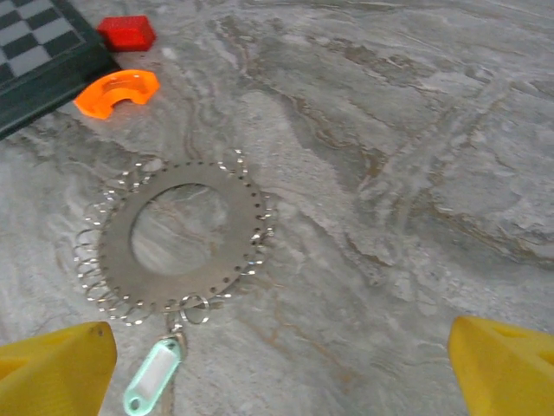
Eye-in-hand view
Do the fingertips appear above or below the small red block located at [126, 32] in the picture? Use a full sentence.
The fingertips appear below the small red block located at [126, 32] in the picture.
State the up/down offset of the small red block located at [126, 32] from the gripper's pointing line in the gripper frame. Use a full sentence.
For the arm to point straight at the small red block located at [126, 32], its up/down shift in the gripper's own frame is 9.1 cm up.
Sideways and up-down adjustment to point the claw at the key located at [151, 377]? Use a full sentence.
To face the key located at [151, 377] head-on, the hand should translate 8.4 cm to the left and 12.2 cm down.
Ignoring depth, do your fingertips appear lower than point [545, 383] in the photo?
No.
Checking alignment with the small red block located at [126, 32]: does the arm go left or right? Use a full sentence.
From the hand's current position, the small red block located at [126, 32] is to the left.
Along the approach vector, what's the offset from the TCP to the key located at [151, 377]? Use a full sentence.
The gripper's remaining advance to be level with the key located at [151, 377] is 8.3 cm.
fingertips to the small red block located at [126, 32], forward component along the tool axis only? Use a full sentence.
Moving straight along its axis, the tool tip reaches the level of the small red block located at [126, 32] after 38.7 cm.
